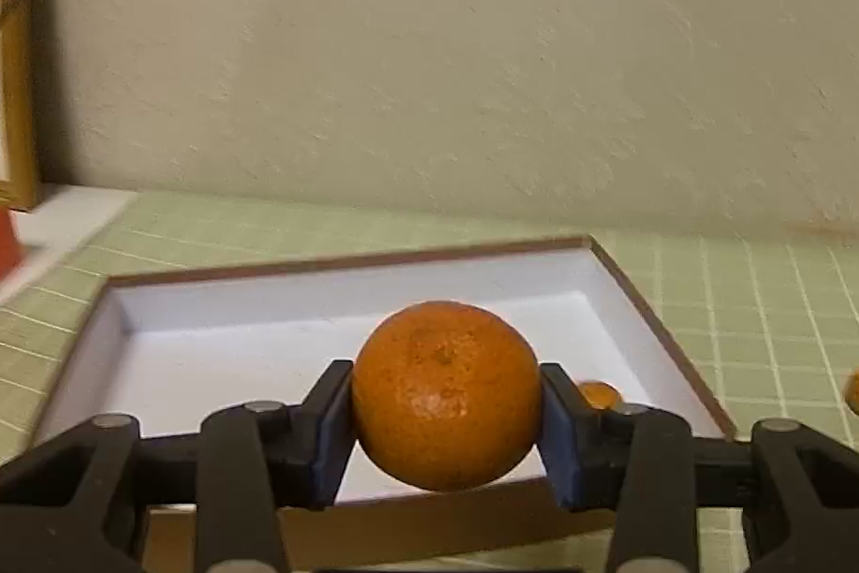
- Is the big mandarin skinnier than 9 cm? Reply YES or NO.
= YES.
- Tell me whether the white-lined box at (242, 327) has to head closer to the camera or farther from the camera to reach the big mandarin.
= closer
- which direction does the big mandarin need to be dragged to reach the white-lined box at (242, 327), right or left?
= left
